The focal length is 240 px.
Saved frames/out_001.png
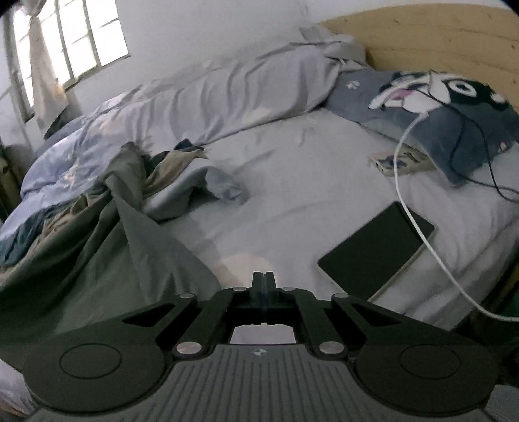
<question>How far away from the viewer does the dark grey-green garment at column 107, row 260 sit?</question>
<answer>354 mm</answer>
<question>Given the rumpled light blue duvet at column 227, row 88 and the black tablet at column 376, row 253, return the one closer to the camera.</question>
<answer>The black tablet</answer>
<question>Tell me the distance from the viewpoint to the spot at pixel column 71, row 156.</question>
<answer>859 mm</answer>
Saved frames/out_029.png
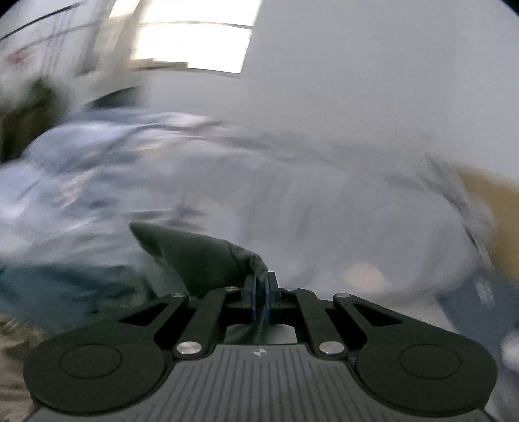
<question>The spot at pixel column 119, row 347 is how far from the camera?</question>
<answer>51 mm</answer>
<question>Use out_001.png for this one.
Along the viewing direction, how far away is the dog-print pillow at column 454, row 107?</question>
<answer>302 mm</answer>
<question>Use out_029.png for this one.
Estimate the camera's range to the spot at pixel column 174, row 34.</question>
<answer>856 mm</answer>
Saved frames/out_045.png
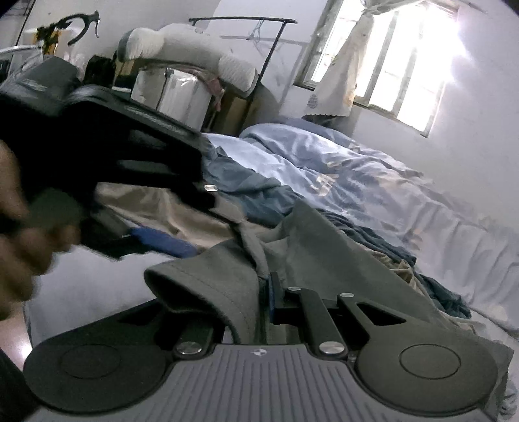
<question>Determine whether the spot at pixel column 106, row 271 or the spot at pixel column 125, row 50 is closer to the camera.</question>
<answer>The spot at pixel column 106, row 271</answer>
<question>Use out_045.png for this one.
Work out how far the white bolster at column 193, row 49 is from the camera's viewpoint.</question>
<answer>984 mm</answer>
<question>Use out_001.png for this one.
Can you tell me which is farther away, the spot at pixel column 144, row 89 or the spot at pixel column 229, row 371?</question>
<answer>The spot at pixel column 144, row 89</answer>
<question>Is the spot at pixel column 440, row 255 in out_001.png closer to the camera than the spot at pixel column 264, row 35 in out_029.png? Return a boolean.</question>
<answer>True</answer>
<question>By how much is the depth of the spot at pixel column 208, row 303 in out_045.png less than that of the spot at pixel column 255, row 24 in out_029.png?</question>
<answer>770 mm</answer>
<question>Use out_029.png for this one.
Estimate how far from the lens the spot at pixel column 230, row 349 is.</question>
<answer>57 mm</answer>
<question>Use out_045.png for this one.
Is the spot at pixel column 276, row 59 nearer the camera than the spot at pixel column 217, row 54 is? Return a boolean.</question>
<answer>False</answer>
